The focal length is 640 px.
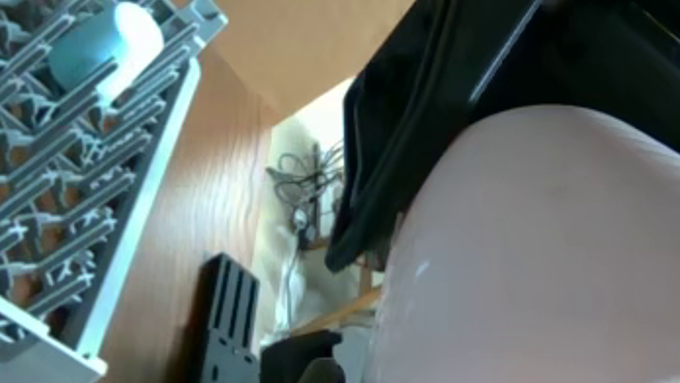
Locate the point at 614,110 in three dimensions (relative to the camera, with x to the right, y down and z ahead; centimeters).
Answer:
(6.5, -1.9, 14.8)

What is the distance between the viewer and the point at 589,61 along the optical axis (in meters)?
0.144

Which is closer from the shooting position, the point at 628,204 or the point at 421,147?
the point at 628,204

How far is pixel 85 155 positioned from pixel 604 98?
0.524 metres

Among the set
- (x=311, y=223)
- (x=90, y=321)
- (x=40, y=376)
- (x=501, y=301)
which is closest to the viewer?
(x=501, y=301)

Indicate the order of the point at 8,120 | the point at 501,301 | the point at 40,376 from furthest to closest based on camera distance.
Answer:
1. the point at 8,120
2. the point at 40,376
3. the point at 501,301

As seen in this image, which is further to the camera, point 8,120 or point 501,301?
point 8,120

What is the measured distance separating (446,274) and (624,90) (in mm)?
87

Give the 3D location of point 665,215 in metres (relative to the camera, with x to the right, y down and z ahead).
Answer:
(0.039, 0.003, 0.075)

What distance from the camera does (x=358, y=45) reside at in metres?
0.913

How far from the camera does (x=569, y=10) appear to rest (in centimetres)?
14.4

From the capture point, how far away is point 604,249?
0.236ft

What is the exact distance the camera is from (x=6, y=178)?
498 mm

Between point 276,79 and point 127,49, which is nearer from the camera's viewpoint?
point 127,49

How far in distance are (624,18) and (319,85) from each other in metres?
0.830

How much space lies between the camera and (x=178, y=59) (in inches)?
27.99

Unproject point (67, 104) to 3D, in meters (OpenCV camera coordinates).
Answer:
(-0.246, -0.079, 0.577)

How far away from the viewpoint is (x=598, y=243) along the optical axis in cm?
7.3

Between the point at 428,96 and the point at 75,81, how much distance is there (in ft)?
1.725

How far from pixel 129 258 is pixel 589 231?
1.678ft

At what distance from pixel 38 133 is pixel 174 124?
153mm

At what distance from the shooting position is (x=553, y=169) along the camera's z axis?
3.68 inches

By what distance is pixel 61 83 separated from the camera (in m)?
0.584
